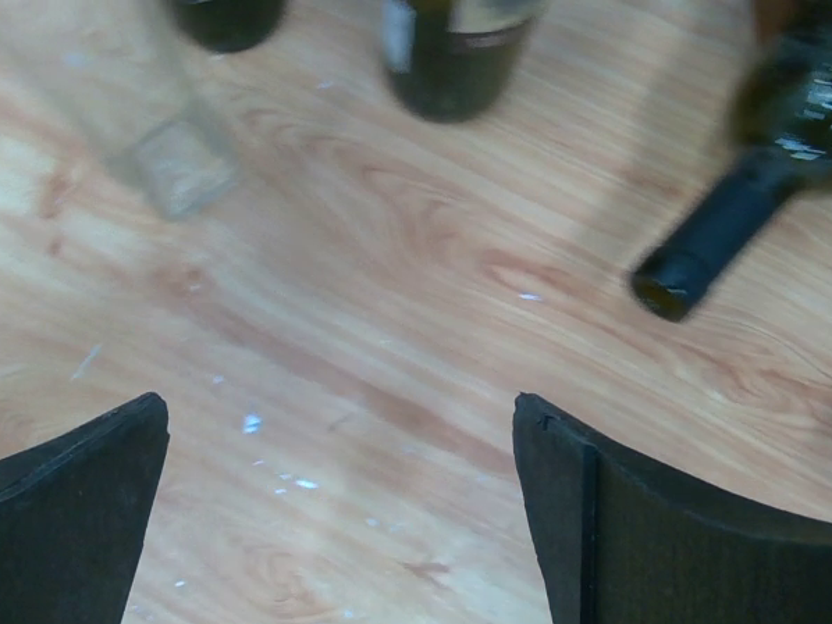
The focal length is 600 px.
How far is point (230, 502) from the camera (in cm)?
30.2
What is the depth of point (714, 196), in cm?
23.8
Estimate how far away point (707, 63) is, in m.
0.338
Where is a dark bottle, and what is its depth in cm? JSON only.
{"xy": [452, 40], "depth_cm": 25.6}
